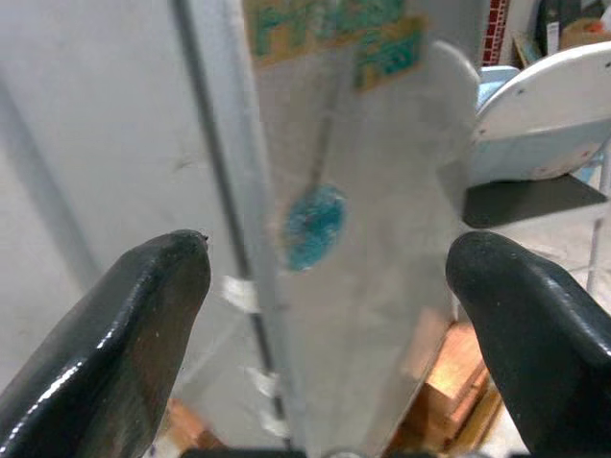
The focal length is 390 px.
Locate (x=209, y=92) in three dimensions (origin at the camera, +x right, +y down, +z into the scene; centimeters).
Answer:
(-5.4, -7.8, 22.4)

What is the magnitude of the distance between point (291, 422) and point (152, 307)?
1.304 ft

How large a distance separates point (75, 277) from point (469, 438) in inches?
32.63

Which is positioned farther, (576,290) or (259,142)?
(259,142)

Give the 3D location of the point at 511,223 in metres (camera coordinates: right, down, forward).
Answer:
(0.442, -0.012, 0.836)

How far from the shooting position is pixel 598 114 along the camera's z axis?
2.568 feet

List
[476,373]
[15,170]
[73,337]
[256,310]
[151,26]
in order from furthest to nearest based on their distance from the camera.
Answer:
1. [476,373]
2. [15,170]
3. [256,310]
4. [151,26]
5. [73,337]

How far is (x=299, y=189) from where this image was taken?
0.937 feet

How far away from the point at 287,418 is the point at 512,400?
380mm

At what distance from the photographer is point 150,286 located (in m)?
0.068

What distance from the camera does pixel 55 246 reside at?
66.1 cm

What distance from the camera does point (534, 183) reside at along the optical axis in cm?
93.3

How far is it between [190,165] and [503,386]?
0.786 feet

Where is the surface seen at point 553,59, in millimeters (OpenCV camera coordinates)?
(409, -280, 640)

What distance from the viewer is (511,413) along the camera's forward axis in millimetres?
77

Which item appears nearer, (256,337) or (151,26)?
(151,26)

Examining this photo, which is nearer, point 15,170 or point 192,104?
point 192,104

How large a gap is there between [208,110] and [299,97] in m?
0.061

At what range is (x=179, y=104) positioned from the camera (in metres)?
0.244

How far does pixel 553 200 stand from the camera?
889mm

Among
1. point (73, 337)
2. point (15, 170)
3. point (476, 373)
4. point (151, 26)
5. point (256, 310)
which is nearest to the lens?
point (73, 337)

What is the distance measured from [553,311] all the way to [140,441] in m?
0.074

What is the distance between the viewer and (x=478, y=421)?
0.826m
